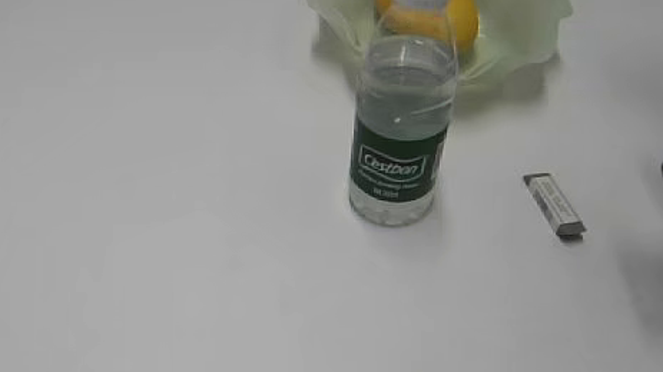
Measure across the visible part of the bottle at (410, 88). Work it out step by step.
Real span: about 5.4 cm
Opposite edges: (360, 79), (453, 96)
Span in the image = sqrt((453 - 360)^2 + (96 - 79)^2) = 95 px
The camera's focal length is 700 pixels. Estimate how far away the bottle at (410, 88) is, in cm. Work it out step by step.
Distance from the camera = focal length * real span / span in the image = 700 * 5.4 / 95 = 39.8 cm
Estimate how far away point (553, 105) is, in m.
0.571
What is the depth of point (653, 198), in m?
0.501
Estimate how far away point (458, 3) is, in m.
0.577
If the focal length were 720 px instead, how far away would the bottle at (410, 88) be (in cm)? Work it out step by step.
Distance from the camera = focal length * real span / span in the image = 720 * 5.4 / 95 = 40.9 cm
